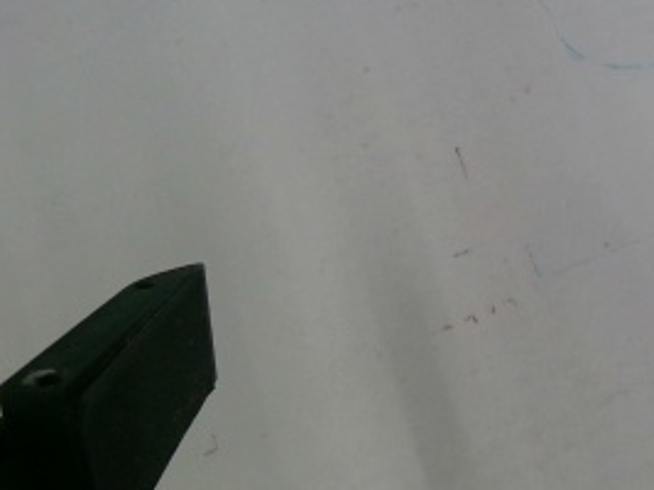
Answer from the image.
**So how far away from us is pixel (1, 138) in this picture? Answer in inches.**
I'd estimate 9.9 inches.

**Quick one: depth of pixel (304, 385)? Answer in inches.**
8.6 inches, roughly.

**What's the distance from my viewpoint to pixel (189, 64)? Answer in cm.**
Close to 24.7 centimeters.

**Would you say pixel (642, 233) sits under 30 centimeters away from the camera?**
yes

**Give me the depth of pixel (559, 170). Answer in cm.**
Looks like 22.0 centimeters.

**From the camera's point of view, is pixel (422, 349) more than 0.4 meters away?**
no

